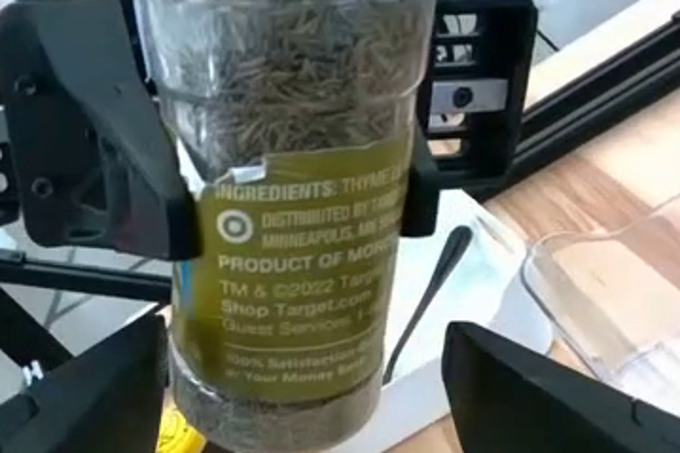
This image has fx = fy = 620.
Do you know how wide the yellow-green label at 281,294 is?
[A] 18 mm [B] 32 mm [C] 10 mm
[B] 32 mm
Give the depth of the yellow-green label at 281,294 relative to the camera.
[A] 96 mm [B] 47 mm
[A] 96 mm
